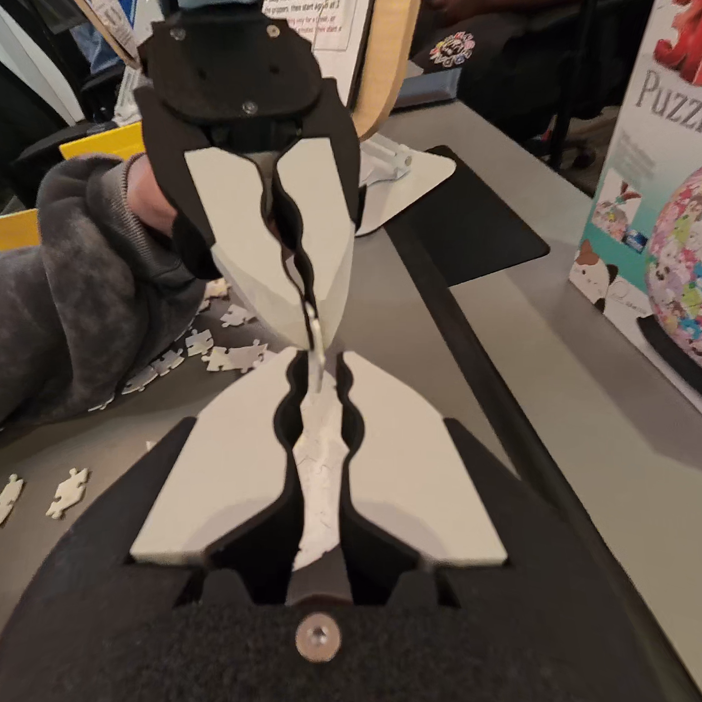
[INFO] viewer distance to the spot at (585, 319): 29.0 centimetres
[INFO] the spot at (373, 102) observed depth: 28.8 centimetres
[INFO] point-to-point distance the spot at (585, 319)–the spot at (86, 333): 38.3 centimetres
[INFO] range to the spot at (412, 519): 6.8 centimetres
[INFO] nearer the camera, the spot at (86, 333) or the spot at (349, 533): the spot at (349, 533)
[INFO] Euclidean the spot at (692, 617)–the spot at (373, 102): 35.4 centimetres
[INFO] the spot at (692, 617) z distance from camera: 16.9 centimetres
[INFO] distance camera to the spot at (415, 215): 42.6 centimetres
